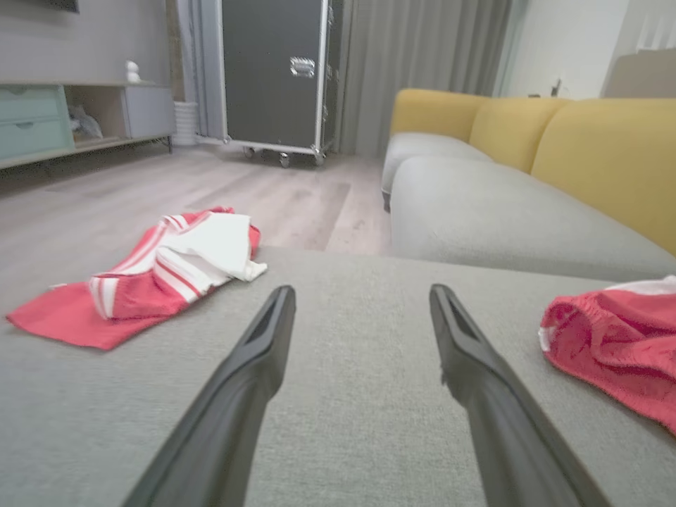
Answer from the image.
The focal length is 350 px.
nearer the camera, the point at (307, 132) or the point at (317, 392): The point at (317, 392)
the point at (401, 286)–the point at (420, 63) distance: 356 centimetres
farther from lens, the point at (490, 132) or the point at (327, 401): The point at (490, 132)
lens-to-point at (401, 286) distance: 38 centimetres
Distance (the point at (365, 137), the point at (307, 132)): 120 centimetres
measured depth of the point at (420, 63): 332 centimetres
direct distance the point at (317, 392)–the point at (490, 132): 235 centimetres
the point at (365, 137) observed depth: 363 centimetres
